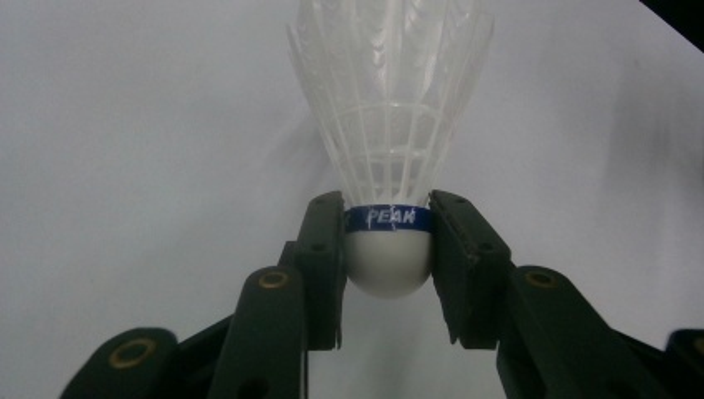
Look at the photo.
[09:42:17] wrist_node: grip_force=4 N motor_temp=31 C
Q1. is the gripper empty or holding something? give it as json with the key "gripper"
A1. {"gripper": "holding something"}

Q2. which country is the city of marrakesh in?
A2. marrakesh is in morocco.

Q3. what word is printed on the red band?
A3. the band is blue, and it says peak

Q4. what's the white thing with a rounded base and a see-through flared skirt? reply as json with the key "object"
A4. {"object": "shuttlecock"}

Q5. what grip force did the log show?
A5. the log showed a grip force of 4 N.

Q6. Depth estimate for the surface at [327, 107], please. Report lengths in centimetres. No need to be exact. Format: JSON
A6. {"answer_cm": 9}

